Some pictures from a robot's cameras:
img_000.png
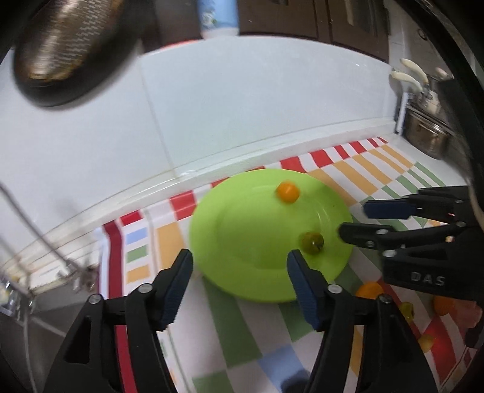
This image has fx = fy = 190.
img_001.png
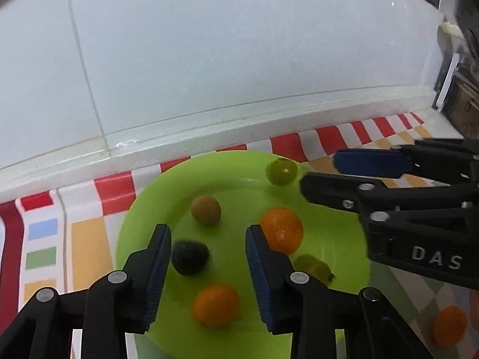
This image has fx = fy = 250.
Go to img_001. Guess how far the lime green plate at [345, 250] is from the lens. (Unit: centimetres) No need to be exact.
19 cm
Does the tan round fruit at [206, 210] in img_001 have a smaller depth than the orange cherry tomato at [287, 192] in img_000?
yes
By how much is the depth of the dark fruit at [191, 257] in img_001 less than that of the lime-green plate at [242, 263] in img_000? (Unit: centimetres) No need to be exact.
3 cm
